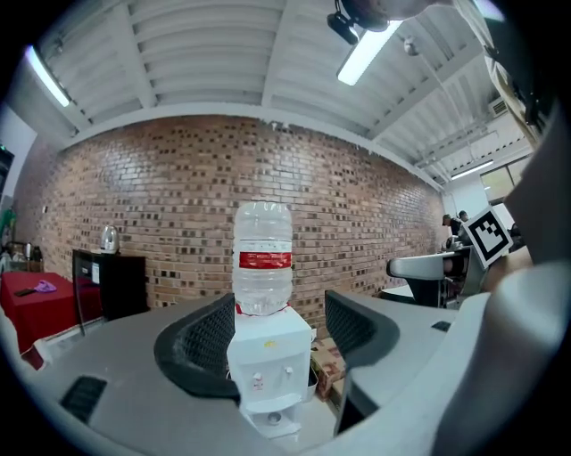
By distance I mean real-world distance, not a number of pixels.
The distance separating the spot at pixel (267,183) and the spot at pixel (355,261) is roughly 1115 mm.
Measured from the camera, the spot at pixel (284,232) is 502 mm away.
Of the spot at pixel (325,125) and the spot at pixel (355,261), the one nearer the lens is the spot at pixel (355,261).
The segment joining the spot at pixel (328,233) and the spot at pixel (325,125) has a length of 1422 mm.
The spot at pixel (224,116) appears at a camera distance of 1093 mm.
Between the spot at pixel (224,116) and the spot at pixel (284,232), the distance is 1459 mm.
Between the spot at pixel (209,250) and the spot at pixel (267,183), the greater distance from the camera belongs to the spot at pixel (267,183).
